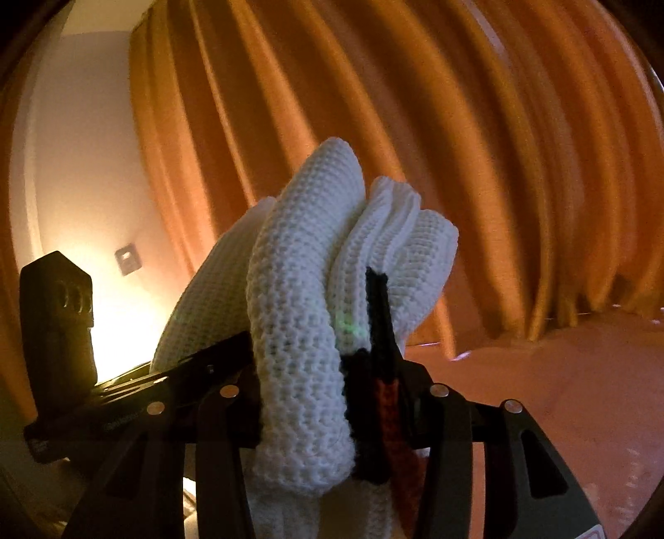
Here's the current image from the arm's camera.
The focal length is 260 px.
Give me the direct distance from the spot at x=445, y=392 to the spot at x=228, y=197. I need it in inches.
roughly 28.6 in
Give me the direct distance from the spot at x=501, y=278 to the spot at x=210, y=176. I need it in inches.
roughly 31.4 in
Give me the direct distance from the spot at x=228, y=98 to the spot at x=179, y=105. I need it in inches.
roughly 7.6 in
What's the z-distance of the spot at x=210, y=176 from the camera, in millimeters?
I'd estimate 627 mm.
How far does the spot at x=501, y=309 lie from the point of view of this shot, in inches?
Close to 21.5 in.
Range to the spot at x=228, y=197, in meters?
Close to 0.663 m.
